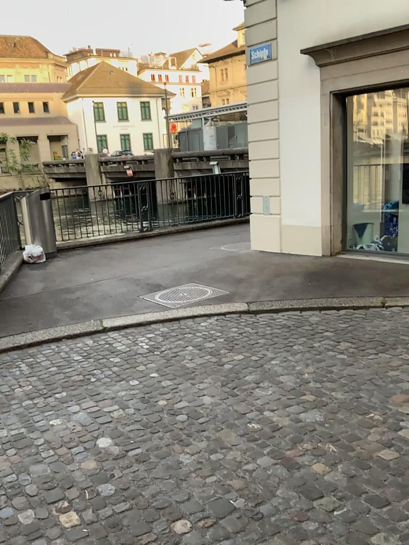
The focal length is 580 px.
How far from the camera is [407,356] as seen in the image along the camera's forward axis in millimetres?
4239

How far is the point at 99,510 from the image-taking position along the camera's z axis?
262cm

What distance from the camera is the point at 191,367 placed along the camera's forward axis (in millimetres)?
4454

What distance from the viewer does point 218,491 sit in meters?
2.69

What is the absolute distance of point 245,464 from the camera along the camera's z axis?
2.92 meters

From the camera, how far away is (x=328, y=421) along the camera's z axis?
131 inches

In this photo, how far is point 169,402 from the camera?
3.83 m

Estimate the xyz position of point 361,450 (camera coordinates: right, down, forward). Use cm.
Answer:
(80, 92, 294)

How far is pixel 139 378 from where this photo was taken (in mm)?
4353

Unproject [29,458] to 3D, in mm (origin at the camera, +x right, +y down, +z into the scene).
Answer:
(-997, 1065, 3209)

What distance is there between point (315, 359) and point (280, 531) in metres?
2.14

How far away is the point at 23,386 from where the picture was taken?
4423 millimetres

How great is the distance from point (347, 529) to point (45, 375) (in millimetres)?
2985

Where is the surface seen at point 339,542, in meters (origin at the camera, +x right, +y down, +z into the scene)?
(0.53, 1.07, 2.25)

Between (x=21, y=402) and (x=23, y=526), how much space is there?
1648 millimetres
